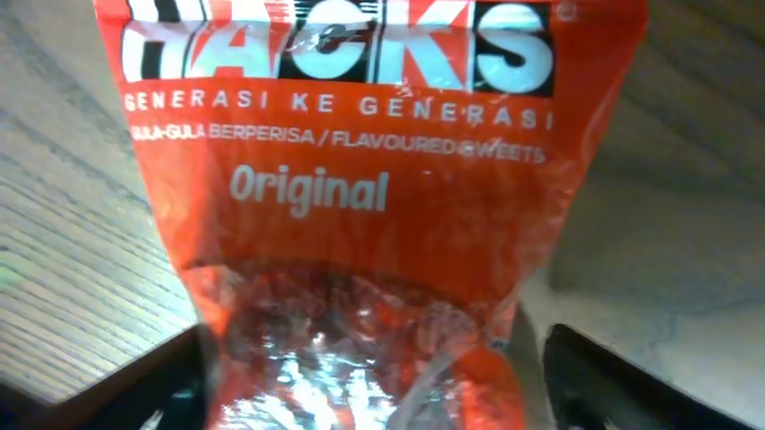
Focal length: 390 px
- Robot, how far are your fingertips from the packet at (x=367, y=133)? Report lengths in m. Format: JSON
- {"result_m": 0.055}
